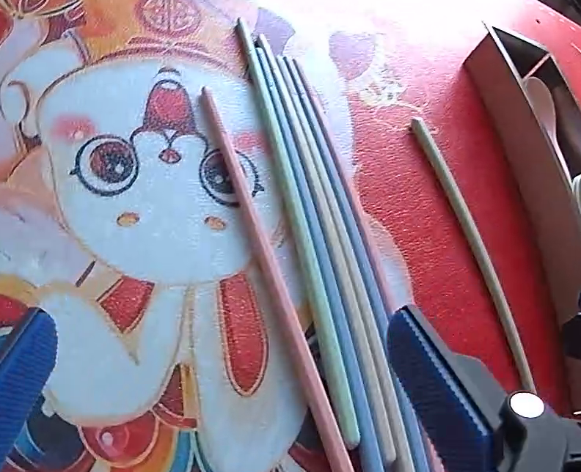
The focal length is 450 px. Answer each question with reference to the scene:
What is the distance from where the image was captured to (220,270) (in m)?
0.18

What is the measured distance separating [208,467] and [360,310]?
9.1 centimetres

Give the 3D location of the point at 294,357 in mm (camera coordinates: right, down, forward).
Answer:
(2, 49, 179)

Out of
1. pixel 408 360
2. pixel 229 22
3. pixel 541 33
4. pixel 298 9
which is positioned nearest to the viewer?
pixel 408 360

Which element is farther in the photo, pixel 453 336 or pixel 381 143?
pixel 381 143

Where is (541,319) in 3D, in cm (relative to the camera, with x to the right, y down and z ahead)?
(15.8, 5.4, 24.9)

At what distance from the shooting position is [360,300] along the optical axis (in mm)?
195

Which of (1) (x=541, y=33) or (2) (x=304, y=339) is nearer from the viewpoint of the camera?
(2) (x=304, y=339)

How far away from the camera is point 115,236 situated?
0.553 feet

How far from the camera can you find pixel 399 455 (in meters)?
0.17

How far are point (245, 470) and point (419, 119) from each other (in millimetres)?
212

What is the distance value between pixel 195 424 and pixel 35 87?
164 millimetres

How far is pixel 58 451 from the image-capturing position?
129mm

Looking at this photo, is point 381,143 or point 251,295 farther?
point 381,143

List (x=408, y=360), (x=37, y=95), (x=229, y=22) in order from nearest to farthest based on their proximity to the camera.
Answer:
(x=408, y=360) < (x=37, y=95) < (x=229, y=22)

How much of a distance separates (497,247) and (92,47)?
25.5 centimetres

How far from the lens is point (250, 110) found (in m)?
0.22

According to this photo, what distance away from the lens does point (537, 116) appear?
0.26 meters

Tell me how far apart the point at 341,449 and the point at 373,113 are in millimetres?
182

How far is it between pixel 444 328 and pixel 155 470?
14.8 centimetres

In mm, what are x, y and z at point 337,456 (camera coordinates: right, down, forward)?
(21, 87, 164)

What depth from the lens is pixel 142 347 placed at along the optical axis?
0.16 metres

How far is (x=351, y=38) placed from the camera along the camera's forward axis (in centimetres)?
28.1
